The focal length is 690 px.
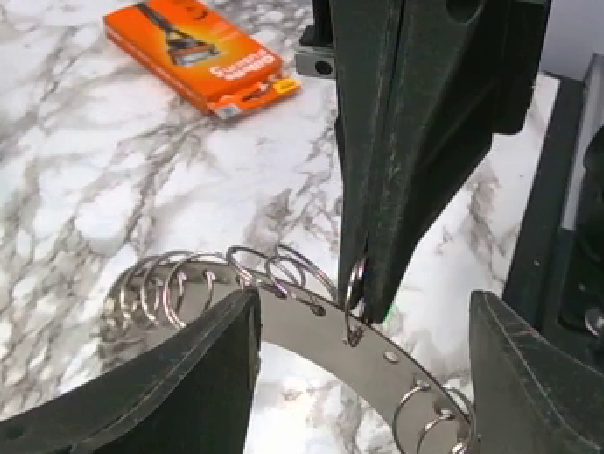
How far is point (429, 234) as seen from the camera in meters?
0.595

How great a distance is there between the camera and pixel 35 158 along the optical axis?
63.8 centimetres

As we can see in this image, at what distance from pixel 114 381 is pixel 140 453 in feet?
0.067

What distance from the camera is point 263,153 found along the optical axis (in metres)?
0.655

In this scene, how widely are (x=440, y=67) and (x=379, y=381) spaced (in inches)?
3.27

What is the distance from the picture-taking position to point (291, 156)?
65.4 centimetres

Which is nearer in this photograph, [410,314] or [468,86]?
[468,86]

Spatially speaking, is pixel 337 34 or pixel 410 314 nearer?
pixel 337 34

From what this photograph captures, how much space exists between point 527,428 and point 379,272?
0.089m

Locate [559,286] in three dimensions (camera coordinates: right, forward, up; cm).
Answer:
(21.7, 55.7, -5.0)

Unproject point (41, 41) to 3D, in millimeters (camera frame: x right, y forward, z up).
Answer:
(-271, 755, 195)

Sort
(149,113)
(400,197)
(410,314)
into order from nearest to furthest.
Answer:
(400,197)
(410,314)
(149,113)

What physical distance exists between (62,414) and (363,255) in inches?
3.81

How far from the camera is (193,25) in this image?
0.748 metres

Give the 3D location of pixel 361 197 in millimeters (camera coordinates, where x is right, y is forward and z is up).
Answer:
(15, 170, 7)

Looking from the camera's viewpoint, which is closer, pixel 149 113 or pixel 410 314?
pixel 410 314

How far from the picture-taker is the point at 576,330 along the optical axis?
0.528 m

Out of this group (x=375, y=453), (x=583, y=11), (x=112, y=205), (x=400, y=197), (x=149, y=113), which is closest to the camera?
(x=400, y=197)

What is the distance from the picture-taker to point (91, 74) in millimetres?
721

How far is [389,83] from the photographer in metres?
0.167

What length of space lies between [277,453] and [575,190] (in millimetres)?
380

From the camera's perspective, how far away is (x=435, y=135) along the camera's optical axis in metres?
0.173

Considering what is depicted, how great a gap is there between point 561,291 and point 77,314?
38.0cm
